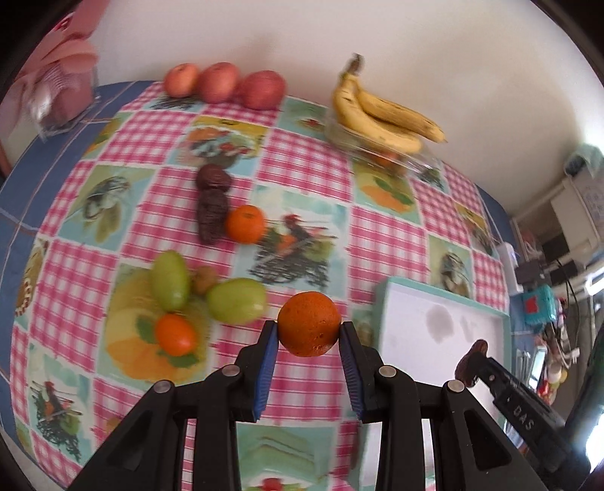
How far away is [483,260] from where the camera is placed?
34.1cm

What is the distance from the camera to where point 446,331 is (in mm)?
263

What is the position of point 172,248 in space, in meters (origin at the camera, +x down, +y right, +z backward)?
(-0.018, -0.133, -0.204)

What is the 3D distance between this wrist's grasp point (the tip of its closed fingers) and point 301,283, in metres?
0.10

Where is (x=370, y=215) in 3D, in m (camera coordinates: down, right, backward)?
(-0.065, 0.083, -0.287)

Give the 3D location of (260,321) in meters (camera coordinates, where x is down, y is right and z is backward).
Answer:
(0.051, -0.042, -0.207)

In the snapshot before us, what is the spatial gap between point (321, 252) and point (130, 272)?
20.4cm

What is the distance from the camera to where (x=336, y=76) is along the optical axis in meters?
0.32

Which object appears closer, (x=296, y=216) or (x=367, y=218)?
(x=296, y=216)

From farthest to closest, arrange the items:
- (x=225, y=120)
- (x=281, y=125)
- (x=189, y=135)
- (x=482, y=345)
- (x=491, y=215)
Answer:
(x=491, y=215) → (x=281, y=125) → (x=225, y=120) → (x=189, y=135) → (x=482, y=345)

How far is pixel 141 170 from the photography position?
219 millimetres

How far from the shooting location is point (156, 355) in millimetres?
164

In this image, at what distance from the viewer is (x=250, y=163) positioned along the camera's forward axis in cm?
26.5

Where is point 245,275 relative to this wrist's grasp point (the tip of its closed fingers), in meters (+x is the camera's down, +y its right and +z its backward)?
(-0.025, -0.058, -0.088)

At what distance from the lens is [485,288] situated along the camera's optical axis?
1.062 ft

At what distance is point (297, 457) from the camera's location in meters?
0.16

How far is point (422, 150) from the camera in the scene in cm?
32.1

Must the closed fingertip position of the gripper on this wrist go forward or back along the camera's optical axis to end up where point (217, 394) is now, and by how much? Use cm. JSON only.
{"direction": "back", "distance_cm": 7.0}

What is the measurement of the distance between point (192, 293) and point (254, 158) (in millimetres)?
183

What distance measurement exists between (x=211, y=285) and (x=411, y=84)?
1.552ft

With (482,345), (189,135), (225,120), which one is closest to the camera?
(482,345)

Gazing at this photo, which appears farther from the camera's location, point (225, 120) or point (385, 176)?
point (385, 176)

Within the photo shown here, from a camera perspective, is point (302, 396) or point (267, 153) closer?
point (302, 396)

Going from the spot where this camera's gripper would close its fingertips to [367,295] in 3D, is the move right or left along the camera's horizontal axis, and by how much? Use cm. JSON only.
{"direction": "right", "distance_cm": 6.9}

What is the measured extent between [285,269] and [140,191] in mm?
196

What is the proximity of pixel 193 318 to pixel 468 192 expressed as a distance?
0.59m

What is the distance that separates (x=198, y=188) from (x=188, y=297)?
0.11m
